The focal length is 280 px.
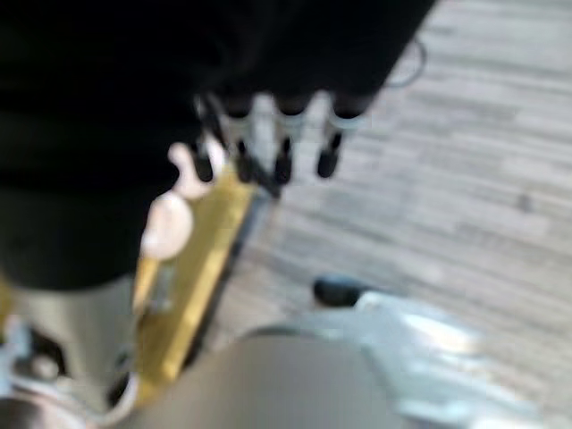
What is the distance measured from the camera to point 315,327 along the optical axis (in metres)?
0.116

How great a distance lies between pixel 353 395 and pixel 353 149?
625 millimetres

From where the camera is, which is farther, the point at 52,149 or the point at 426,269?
the point at 426,269

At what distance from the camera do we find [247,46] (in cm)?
6.1

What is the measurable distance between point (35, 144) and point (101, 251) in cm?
3.9

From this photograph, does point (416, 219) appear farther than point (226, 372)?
Yes

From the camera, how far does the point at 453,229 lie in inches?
21.59

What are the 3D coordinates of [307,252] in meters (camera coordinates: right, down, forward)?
(0.077, 0.054, 0.620)

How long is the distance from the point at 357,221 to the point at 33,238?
1.903 feet

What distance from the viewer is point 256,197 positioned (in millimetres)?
682

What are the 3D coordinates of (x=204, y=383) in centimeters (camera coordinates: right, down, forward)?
(-2.3, 5.2, 9.5)

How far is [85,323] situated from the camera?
0.117 m

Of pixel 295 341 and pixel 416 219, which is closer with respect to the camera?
pixel 295 341

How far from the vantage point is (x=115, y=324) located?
144mm

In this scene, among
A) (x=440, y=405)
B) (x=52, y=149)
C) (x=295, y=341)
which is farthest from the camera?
(x=295, y=341)

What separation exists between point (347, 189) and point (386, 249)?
0.503 feet

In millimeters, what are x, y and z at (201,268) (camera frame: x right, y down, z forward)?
(-143, 82, 567)

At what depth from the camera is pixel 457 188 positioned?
56.3 centimetres

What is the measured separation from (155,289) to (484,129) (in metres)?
0.743

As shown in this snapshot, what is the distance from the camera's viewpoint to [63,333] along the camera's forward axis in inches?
4.50

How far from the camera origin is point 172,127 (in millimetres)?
67

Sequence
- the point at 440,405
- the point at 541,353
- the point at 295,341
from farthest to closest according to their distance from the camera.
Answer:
the point at 541,353, the point at 295,341, the point at 440,405

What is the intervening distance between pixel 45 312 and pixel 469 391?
0.506 feet
